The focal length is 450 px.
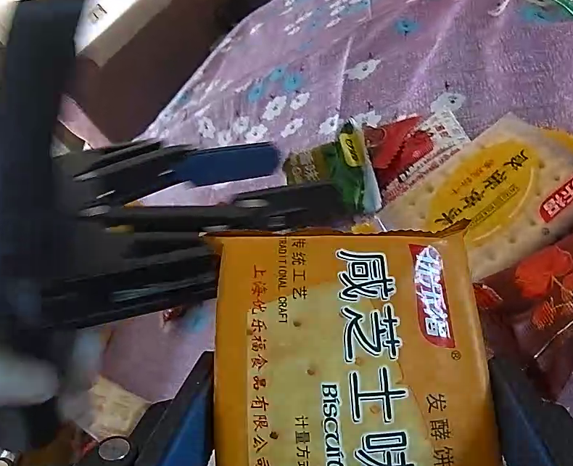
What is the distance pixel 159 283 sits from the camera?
0.448ft

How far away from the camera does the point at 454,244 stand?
11.5 centimetres

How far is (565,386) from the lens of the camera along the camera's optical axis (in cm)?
11.8

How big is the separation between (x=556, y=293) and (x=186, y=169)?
0.177 metres

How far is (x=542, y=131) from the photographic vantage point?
16.3 cm

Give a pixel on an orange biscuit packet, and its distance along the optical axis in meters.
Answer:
(351, 397), 0.093 meters

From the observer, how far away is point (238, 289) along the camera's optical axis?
0.359ft

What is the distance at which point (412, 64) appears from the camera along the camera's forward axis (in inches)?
11.38

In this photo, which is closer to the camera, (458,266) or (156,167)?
(458,266)

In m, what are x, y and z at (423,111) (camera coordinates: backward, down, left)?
(-0.246, -0.072, -0.078)

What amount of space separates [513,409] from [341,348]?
4.2 cm

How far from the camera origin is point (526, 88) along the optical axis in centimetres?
20.5

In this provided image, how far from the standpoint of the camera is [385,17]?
1.146 ft

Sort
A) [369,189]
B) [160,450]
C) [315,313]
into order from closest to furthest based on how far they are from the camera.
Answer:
[160,450] → [315,313] → [369,189]

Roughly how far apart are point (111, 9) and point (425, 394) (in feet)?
9.097

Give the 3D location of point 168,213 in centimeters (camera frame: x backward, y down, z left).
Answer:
(-15.9, -0.7, 4.3)

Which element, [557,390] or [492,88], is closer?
[557,390]

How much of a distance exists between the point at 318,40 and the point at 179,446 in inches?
17.51
